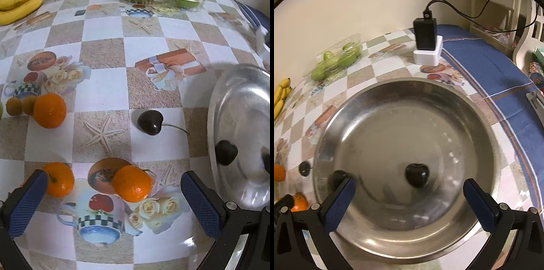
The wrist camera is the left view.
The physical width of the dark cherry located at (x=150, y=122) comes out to 27 mm.
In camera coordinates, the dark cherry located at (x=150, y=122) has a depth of 162 mm.
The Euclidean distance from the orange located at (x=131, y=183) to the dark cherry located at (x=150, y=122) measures 65 mm.
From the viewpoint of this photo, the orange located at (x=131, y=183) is 131 mm away.
